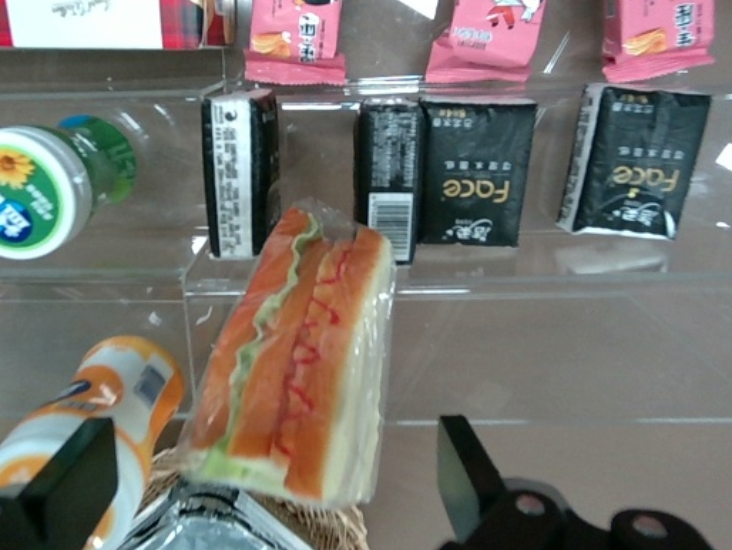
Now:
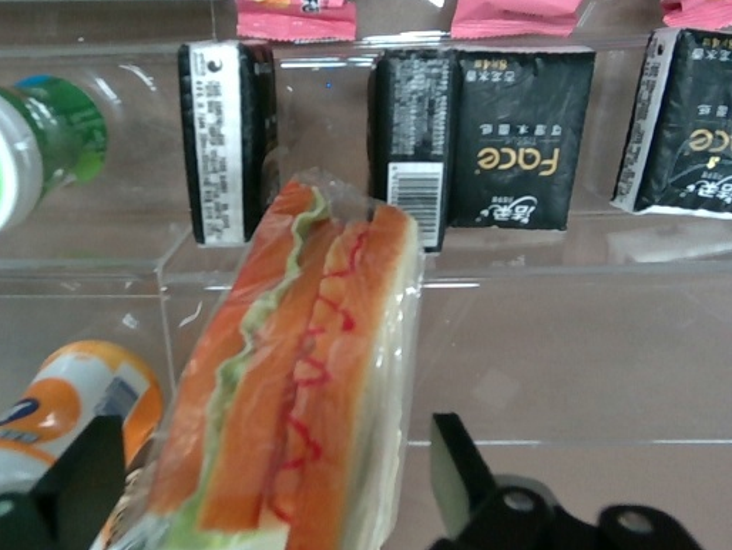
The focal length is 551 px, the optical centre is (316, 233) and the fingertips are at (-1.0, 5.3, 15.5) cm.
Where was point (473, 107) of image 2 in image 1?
[438, 147]
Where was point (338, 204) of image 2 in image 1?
[328, 227]
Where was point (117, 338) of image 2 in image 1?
[146, 334]
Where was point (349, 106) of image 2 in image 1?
[339, 137]
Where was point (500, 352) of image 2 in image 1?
[470, 351]
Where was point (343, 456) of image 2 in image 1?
[329, 410]
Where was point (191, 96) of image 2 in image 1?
[211, 139]
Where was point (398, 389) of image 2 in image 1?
[372, 366]
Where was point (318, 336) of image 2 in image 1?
[312, 328]
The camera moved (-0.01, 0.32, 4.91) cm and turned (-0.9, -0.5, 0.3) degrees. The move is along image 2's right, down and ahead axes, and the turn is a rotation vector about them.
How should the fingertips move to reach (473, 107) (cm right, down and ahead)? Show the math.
In image 1: (438, 147)
Lens distortion: small
Corrected for the turn = (438, 147) rotated by (0.9, 0.5, -0.3) degrees = (443, 137)
Disparity in x = 443 - 473 = -30 px
Pixels from centre = 443 - 316 = 127 px
Depth = (focal length · move right - pixels from centre · move ahead) / disparity = (551 · (-0.01) - 127 · 4.91) / (-30) = (-5.51 - 623.57) / (-30) = -629.08 / (-30) = 21.0 cm
Right of the camera = (x - centre x) · depth / focal length = (473 - 316) · 21.0 / 551 = 6.0 cm
Down from the camera = (y - centre y) · depth / focal length = (107 - 233) · 21.0 / 551 = -4.8 cm
Offset = (right, down, depth) - fingertips = (6.0, -4.8, 21.0) - (-1.0, 5.3, 15.5) = (7.0, -10.1, 5.5) cm
Would the fingertips close on that exact spot? no
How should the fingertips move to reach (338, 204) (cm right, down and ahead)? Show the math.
In image 1: (328, 227)
Lens distortion: small
Corrected for the turn = (328, 227) rotated by (0.9, 0.5, -0.3) degrees = (333, 218)
Disparity in y = 218 - 204 = 14 px
Pixels from centre = 218 - 233 = -15 px
Depth = (focal length · move down - pixels from centre · move ahead) / disparity = (551 · 0.32 - (-15) · 4.91) / 14 = (176.32 - (-73.65)) / 14 = 249.97 / 14 = 17.9 cm
Right of the camera = (x - centre x) · depth / focal length = (338 - 316) · 17.9 / 551 = 0.7 cm
Down from the camera = (y - centre y) · depth / focal length = (204 - 233) · 17.9 / 551 = -0.9 cm
Offset = (right, down, depth) - fingertips = (0.7, -0.9, 17.9) - (-1.0, 5.3, 15.5) = (1.7, -6.2, 2.4) cm
Would the fingertips close on that exact spot? no
